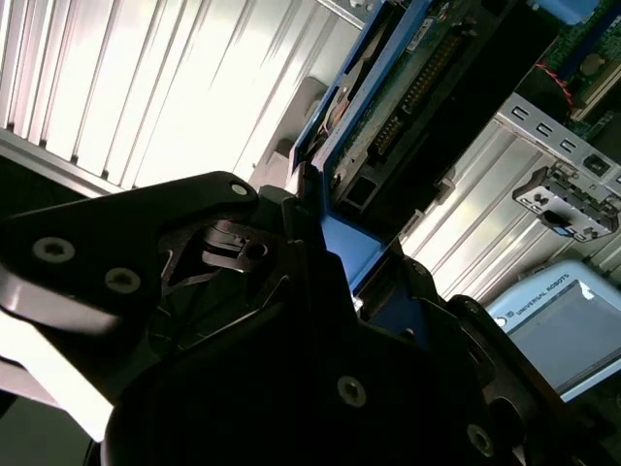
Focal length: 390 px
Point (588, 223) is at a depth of 0.337 m.
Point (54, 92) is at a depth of 0.434 m.
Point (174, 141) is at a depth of 0.455 m.
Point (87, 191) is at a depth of 0.491 m.
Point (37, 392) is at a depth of 0.075 m.
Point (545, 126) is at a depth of 0.260 m.
